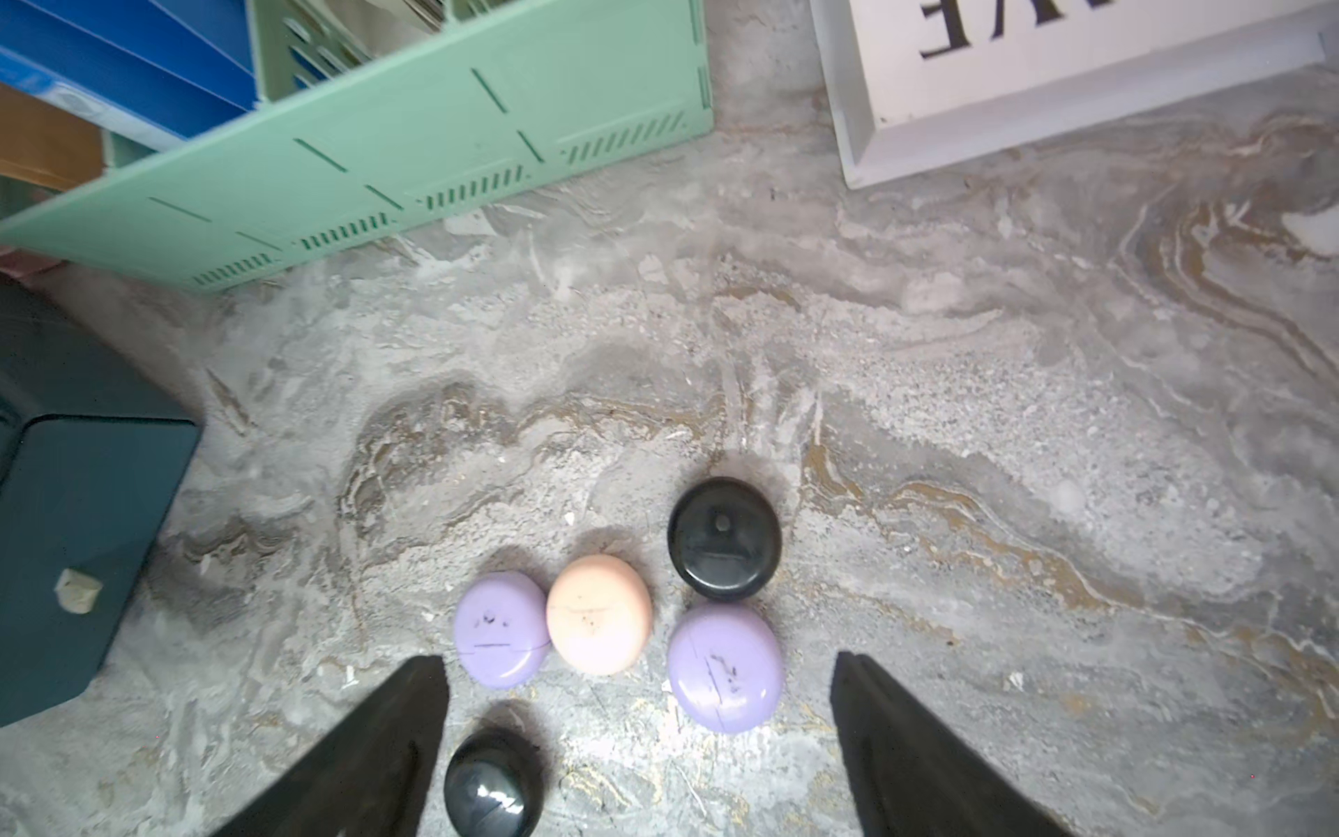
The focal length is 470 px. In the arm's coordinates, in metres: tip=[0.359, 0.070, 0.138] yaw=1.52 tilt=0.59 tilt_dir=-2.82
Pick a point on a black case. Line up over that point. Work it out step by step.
Black case: at (723, 538)
Spot straight below the gripper: (705, 561)
Gap right in the image ~ 0.009 m
Gap up in the image ~ 0.009 m
Image right, in the arm's axes = (cos(yaw), sin(yaw)) = (cos(1.52), sin(1.52)) = (0.051, 0.999)
Image up, in the arm's axes = (-sin(yaw), cos(yaw)) = (-0.999, 0.051)
Move = gap right * image right + gap up * image up = 0.009 * (0.051, 0.999) + 0.009 * (-0.999, 0.051) = (-0.009, 0.009) m
Target = tip + move = (0.359, 0.070) + (-0.009, 0.009) = (0.350, 0.079) m
Distance to move = sqrt((-0.009)**2 + 0.009**2) = 0.013 m
Lined up already (within 0.02 m)? 0.013 < 0.02, so yes
